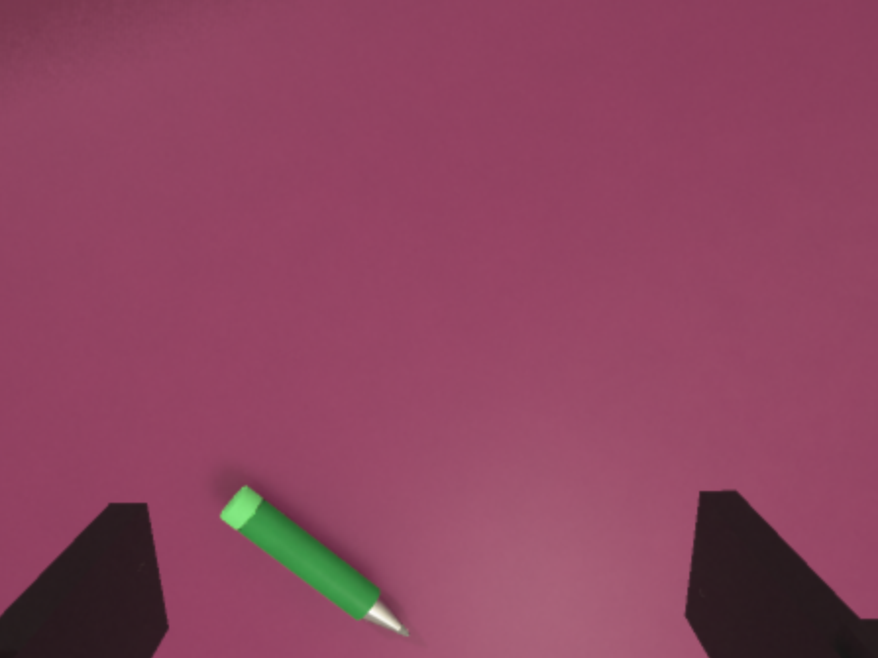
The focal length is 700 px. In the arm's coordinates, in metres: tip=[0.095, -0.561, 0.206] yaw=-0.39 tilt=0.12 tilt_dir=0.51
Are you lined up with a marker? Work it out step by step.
Marker: pixel (309, 558)
Spot straight below the gripper: (396, 368)
Gap right in the picture: about -0.040 m
Gap up in the picture: about -0.077 m
Picture right, in the arm's axes = (cos(yaw), sin(yaw)) = (cos(-0.39), sin(-0.39)) = (0.925, -0.380)
Picture up, in the arm's axes = (-sin(yaw), cos(yaw)) = (0.380, 0.925)
Move = gap right * picture right + gap up * picture up = -0.040 * (0.925, -0.380) + (-0.077) * (0.380, 0.925) = (-0.066, -0.056) m
Goal = tip + move = (0.095, -0.561) + (-0.066, -0.056) = (0.029, -0.617) m
Distance to move = sqrt((-0.066)^2 + (-0.056)^2) = 0.087 m
Lined up (within 0.02 m)? 0.087 >= 0.02, so no
